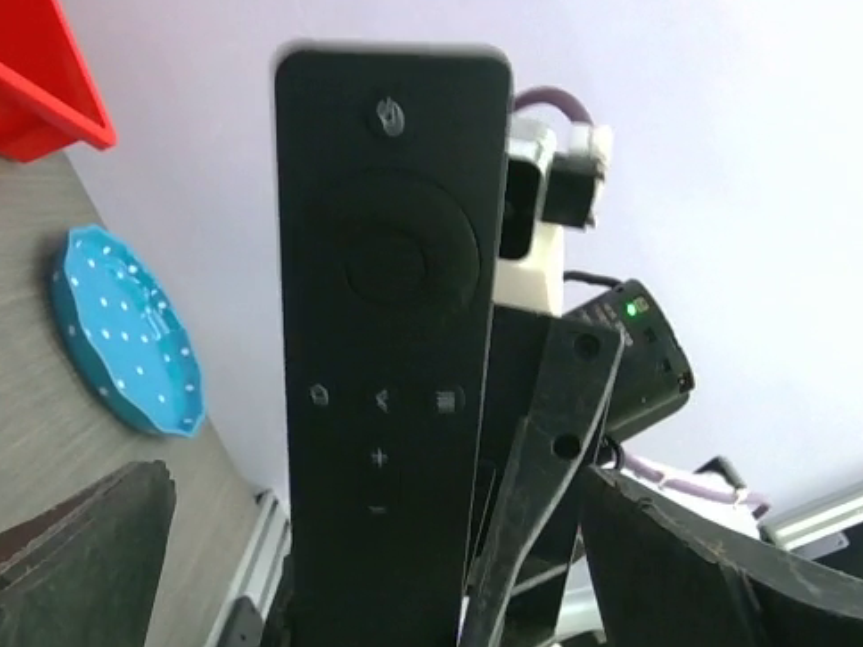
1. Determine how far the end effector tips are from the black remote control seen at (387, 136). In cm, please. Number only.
7.0
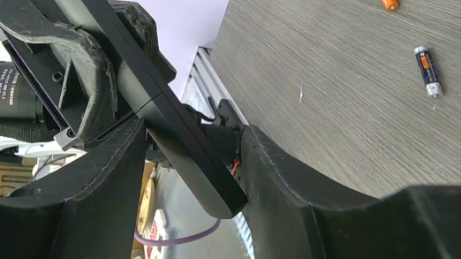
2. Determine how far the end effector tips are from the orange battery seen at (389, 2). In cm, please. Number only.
25.5
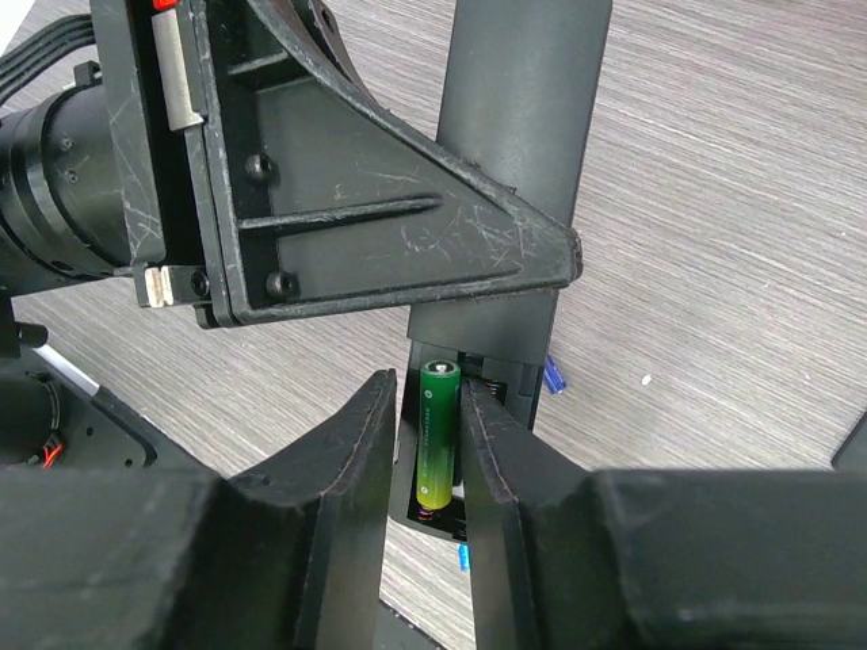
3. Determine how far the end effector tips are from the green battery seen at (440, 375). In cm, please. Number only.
1.6
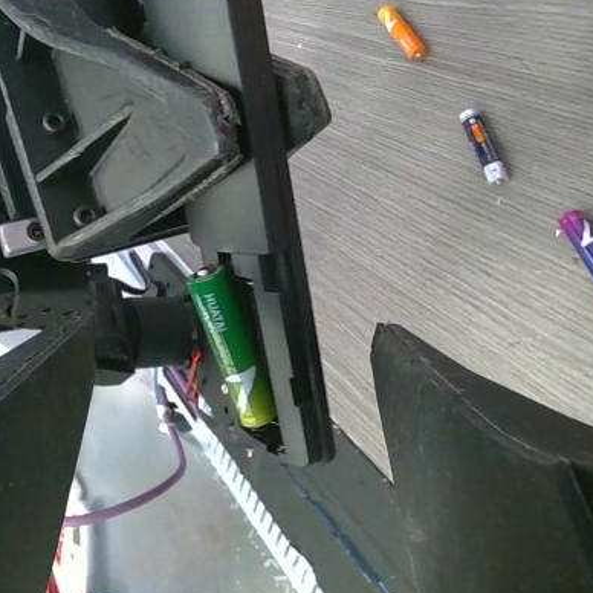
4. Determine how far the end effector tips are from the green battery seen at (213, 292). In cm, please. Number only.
1.1
